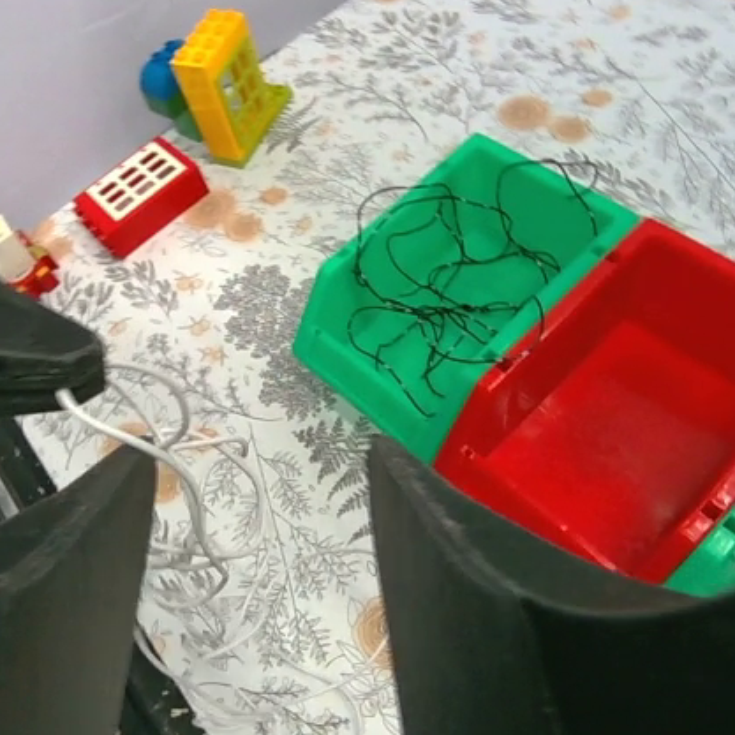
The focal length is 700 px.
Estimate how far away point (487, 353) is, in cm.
36.5
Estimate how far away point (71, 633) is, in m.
0.09
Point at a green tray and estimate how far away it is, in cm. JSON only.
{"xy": [550, 217], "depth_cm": 42.4}
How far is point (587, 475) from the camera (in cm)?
39.5
